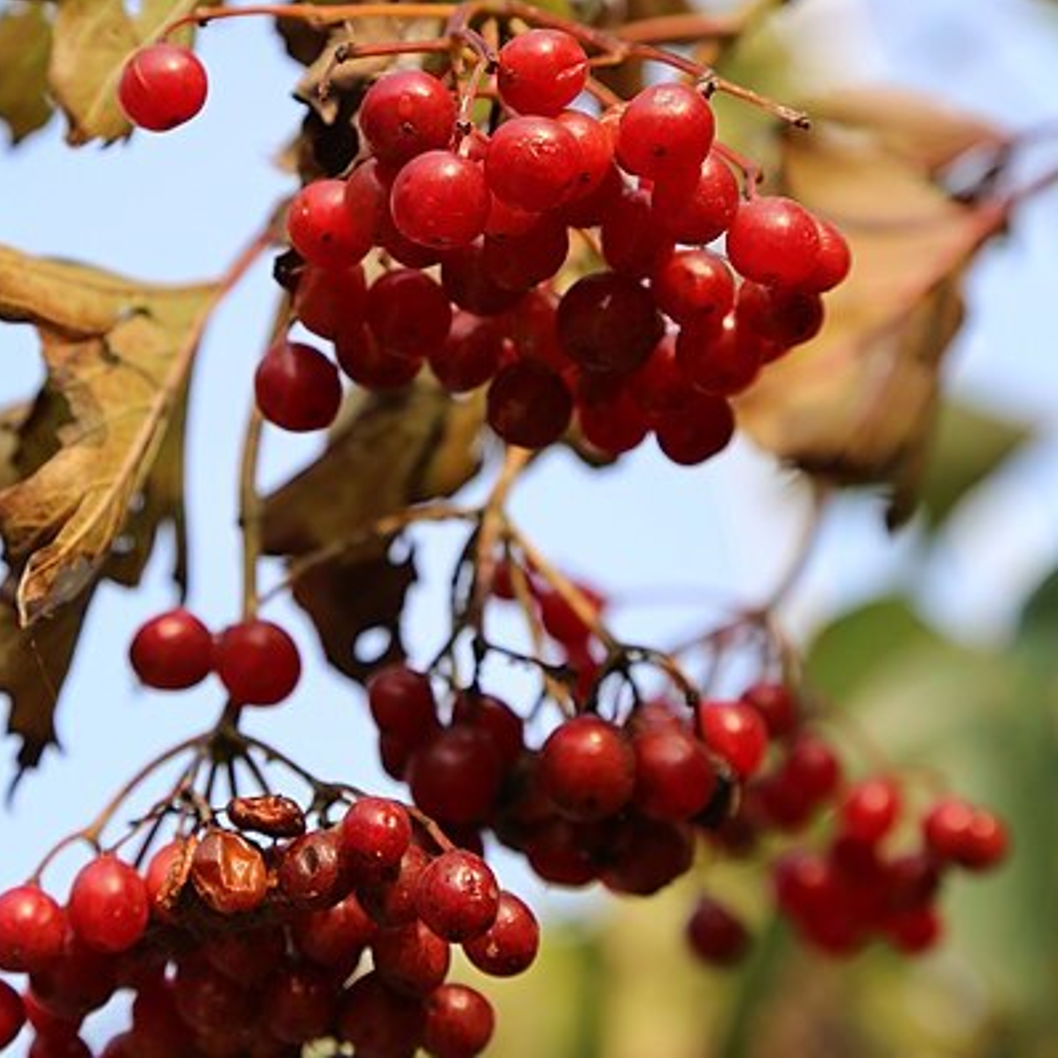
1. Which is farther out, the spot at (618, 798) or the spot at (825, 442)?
spot at (825, 442)
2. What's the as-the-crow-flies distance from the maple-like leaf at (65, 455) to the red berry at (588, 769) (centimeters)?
6.4
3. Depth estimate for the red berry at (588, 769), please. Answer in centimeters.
38.6
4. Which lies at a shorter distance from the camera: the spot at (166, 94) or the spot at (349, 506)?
spot at (166, 94)
